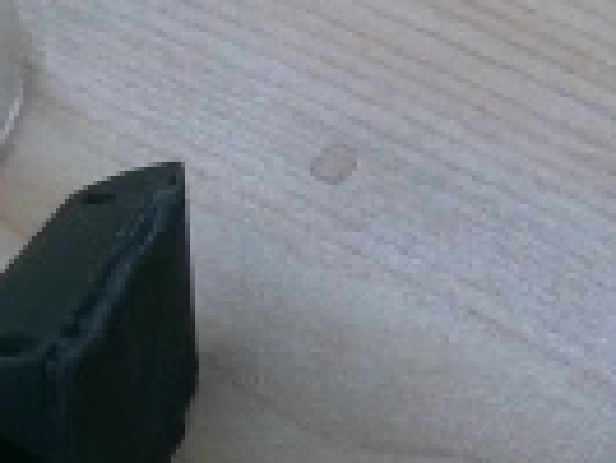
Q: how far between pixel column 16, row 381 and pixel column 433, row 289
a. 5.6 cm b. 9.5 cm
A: a
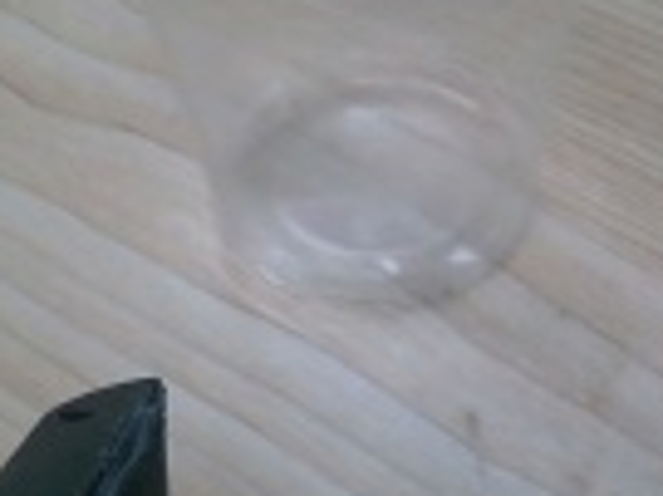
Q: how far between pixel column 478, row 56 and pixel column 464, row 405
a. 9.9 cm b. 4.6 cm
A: b
